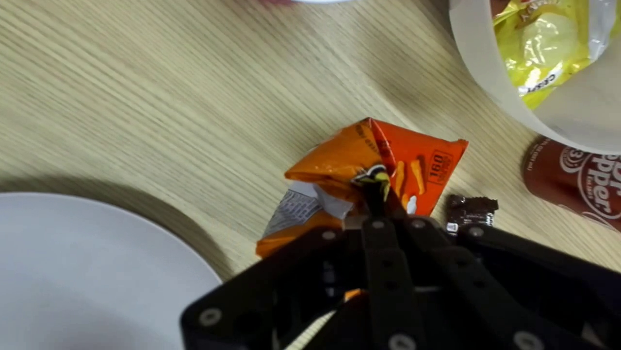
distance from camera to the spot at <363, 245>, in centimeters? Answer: 11.2 cm
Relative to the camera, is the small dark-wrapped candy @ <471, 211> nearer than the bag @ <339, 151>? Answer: no
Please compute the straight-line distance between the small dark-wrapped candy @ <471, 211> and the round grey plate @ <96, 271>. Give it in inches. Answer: 10.8 in
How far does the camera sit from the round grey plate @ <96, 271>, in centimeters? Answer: 24.6 cm
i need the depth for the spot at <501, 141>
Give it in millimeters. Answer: 276 mm
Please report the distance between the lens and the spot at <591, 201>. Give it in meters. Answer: 0.231 m
